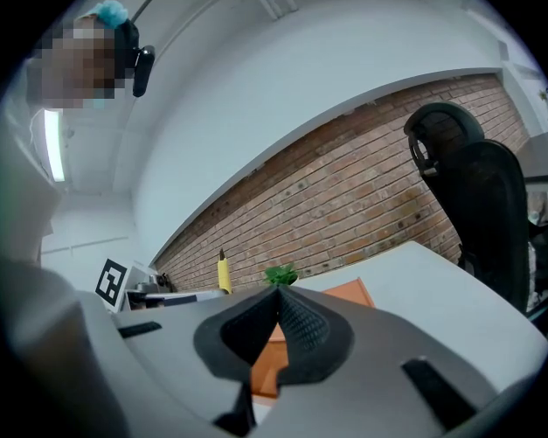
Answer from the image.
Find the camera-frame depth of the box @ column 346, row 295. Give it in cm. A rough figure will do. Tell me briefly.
25cm.
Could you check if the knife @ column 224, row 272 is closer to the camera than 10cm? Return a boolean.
False
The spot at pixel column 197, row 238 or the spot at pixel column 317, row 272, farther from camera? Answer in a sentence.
The spot at pixel column 197, row 238 is farther.
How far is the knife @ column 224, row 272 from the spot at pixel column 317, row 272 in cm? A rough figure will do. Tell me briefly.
Approximately 66cm.
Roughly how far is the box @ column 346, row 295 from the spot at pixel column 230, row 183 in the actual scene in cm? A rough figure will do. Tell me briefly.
81cm or so.
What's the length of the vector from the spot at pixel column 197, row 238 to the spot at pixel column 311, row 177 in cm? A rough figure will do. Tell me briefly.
Somewhere around 113cm.
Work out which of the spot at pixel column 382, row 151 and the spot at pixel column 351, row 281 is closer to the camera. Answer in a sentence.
The spot at pixel column 351, row 281 is closer to the camera.
